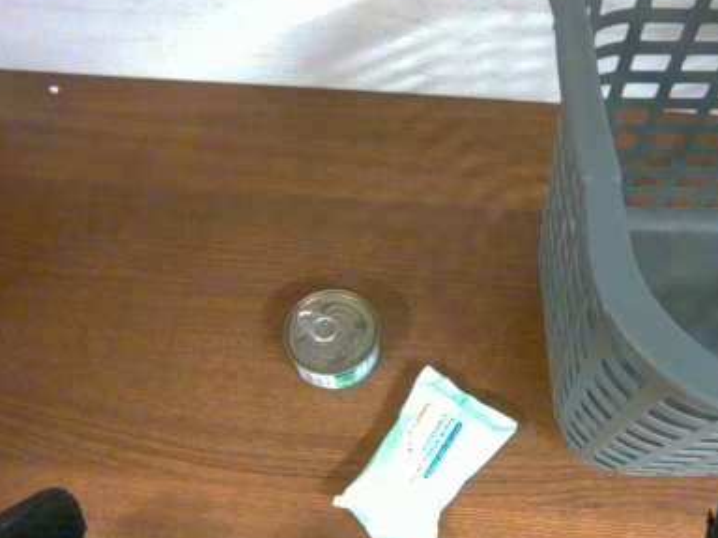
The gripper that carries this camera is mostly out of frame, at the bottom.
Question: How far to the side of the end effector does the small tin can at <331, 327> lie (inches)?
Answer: 2.7 in to the left.

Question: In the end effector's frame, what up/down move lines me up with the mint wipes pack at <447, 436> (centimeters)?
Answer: 21.1 cm down.

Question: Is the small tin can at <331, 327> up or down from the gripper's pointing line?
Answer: Down.

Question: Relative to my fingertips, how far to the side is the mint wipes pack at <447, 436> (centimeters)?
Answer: 2.2 cm to the right.

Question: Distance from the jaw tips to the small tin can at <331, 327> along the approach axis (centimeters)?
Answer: 35.8 cm.

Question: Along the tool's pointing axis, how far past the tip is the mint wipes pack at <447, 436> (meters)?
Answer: 0.291 m.

